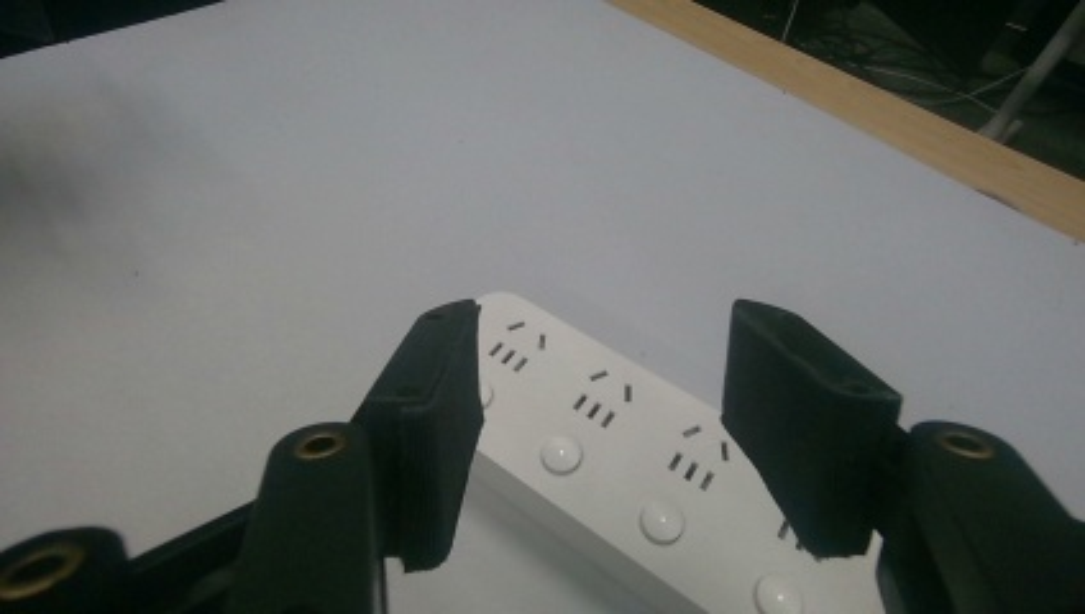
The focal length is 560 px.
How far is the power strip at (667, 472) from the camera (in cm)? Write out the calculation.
Physical size ≈ 7.0 cm
Endpoints: (602, 563), (713, 410)
Apparent size = √((713 - 602)² + (563 - 410)²) = 189 px
Distance = focal length · physical size / apparent size = 560 · 7.0 / 189 = 20.7 cm
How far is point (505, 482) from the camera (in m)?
0.210
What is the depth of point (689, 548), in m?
0.184
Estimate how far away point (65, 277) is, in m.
0.290
